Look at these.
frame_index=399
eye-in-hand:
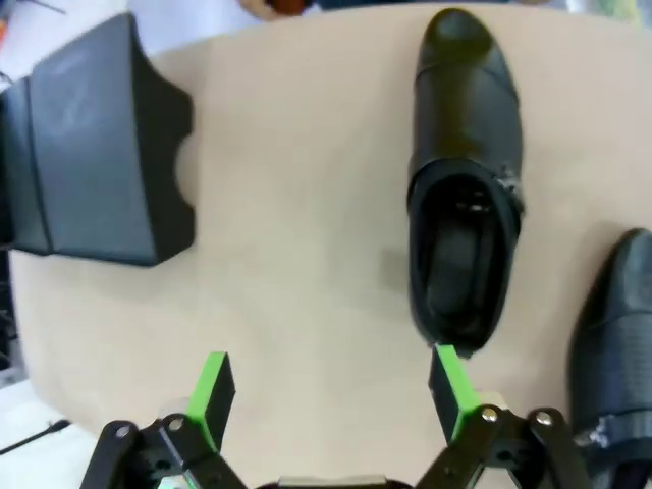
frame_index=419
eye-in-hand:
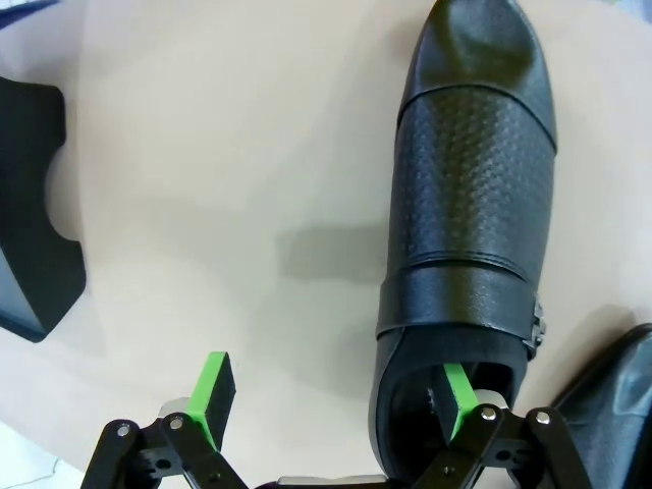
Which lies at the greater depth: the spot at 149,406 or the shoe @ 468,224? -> the spot at 149,406
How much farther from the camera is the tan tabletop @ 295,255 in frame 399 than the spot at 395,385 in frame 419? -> 0.209 m
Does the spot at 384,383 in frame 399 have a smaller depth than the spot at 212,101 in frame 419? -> no
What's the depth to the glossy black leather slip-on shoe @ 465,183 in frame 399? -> about 0.215 m
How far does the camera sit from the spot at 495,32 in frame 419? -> about 0.138 m
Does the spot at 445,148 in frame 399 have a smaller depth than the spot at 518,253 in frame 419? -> no
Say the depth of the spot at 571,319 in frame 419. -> about 0.210 m
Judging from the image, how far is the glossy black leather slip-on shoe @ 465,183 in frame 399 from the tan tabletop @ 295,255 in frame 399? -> about 0.182 m
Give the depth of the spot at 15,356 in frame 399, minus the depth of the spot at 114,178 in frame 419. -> 1.969 m
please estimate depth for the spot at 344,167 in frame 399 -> about 0.325 m
